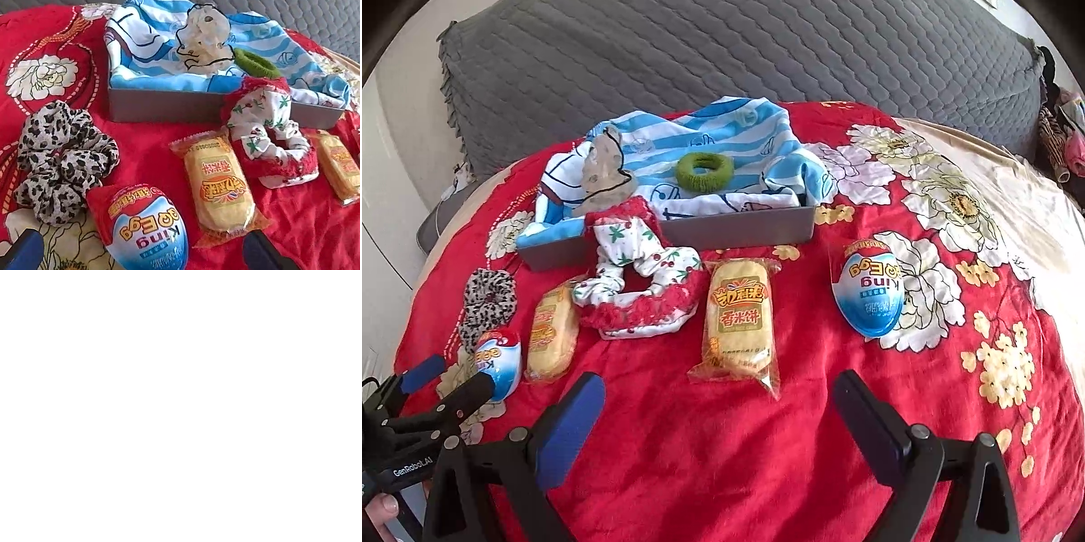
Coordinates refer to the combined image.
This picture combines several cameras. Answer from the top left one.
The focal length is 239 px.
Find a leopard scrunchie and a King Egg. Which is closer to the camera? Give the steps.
Leopard scrunchie: pixel (64, 160), depth ≈ 16.2 cm
King Egg: pixel (149, 237), depth ≈ 12.4 cm
Compare the depths: 12.4 < 16.2
Answer: King Egg
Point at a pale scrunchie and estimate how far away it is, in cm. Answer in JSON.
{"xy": [205, 36], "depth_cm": 22.6}
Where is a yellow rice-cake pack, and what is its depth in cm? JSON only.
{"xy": [221, 191], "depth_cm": 16.0}
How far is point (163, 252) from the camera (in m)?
0.12
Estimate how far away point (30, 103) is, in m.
0.22
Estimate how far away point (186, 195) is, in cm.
18.3
